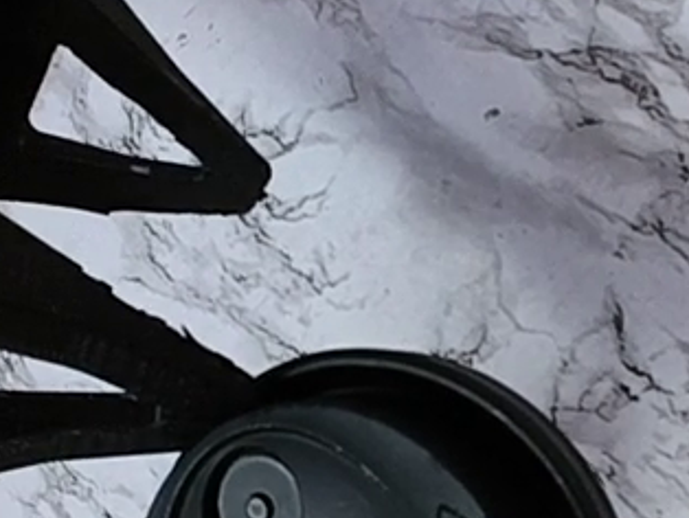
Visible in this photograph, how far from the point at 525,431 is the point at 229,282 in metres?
0.18

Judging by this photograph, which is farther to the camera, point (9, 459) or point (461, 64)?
point (461, 64)

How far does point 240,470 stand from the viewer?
114 mm

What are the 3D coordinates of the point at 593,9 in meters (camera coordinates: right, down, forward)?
(0.081, -0.084, 0.234)

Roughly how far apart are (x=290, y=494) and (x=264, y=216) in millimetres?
173

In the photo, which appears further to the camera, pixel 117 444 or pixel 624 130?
pixel 624 130

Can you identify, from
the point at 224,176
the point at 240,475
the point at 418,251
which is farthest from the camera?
the point at 418,251

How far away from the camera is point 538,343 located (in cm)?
21.9

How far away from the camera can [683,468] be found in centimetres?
19.3

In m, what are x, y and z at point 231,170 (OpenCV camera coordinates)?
(-0.026, -0.020, 0.171)

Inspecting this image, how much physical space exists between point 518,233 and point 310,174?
0.08 meters

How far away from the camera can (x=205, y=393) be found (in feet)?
0.38

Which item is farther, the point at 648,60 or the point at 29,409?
the point at 648,60

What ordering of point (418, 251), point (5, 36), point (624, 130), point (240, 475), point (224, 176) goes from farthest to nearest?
point (418, 251)
point (624, 130)
point (224, 176)
point (5, 36)
point (240, 475)

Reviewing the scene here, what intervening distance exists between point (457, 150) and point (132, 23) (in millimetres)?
125

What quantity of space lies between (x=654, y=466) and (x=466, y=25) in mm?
158

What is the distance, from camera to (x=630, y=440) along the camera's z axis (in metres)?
0.20

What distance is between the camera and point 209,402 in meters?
0.12

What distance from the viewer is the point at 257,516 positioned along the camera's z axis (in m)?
0.11

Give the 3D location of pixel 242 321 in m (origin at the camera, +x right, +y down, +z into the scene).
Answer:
(-0.036, 0.022, 0.267)

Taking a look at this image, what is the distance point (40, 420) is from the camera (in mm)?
116

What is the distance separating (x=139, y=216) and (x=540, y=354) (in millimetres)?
170

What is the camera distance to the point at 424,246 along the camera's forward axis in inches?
9.54
